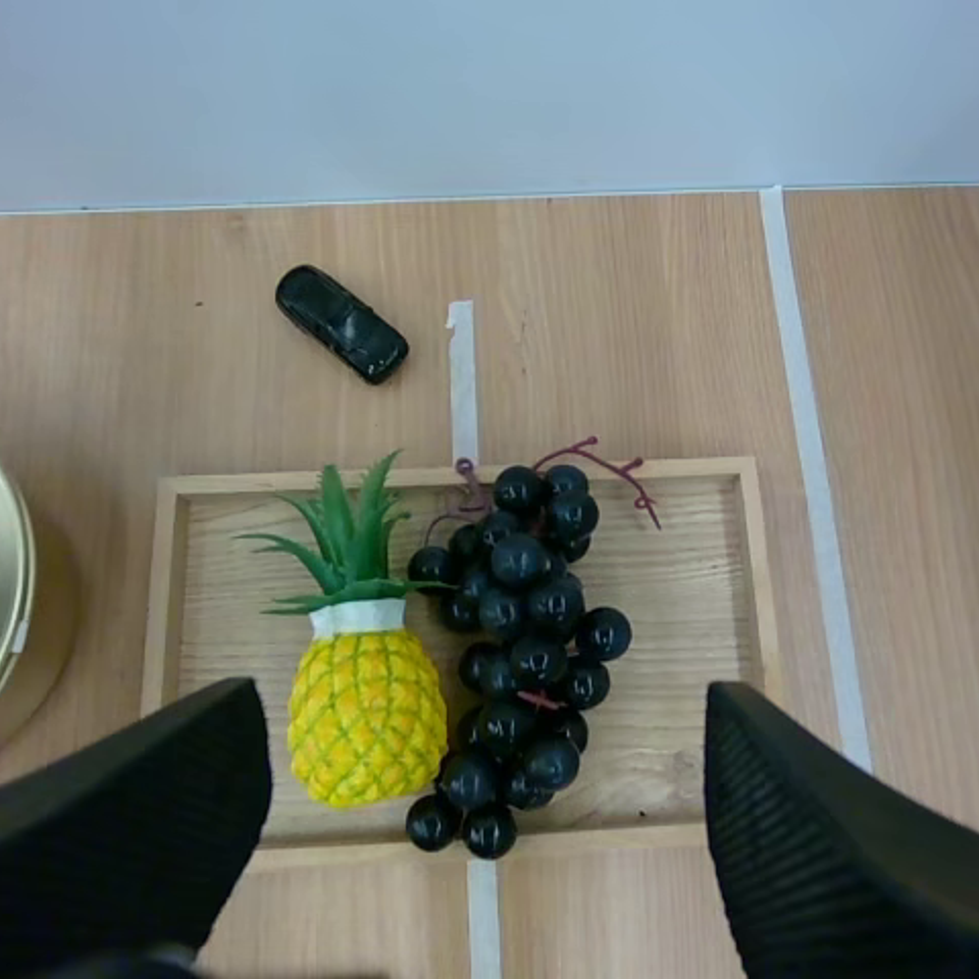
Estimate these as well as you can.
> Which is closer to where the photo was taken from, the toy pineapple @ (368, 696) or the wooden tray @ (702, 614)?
The toy pineapple
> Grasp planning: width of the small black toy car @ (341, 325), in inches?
Approximately 1.1 inches
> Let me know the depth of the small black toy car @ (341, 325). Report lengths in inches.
Approximately 14.3 inches
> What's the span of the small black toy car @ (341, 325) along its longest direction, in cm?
Approximately 6.8 centimeters
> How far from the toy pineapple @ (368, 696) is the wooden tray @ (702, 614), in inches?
Approximately 5.8 inches
